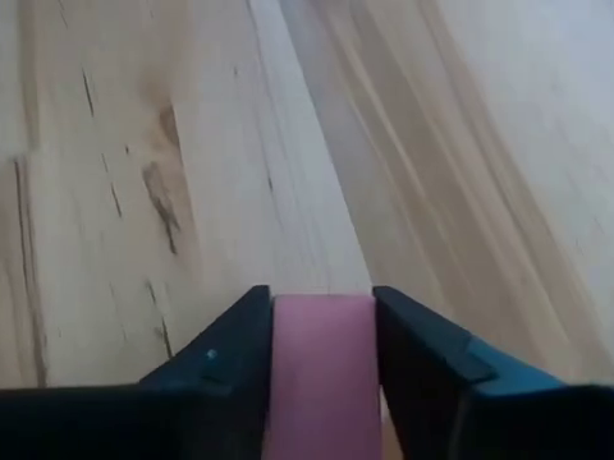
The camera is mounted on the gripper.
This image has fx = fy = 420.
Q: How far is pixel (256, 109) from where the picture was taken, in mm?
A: ~124 mm
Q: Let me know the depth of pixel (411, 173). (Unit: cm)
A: ~11.8 cm
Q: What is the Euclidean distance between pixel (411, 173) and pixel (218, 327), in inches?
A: ~2.7 in
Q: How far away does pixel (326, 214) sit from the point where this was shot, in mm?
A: ~114 mm
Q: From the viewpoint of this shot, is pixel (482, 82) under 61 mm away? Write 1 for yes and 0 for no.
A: 0
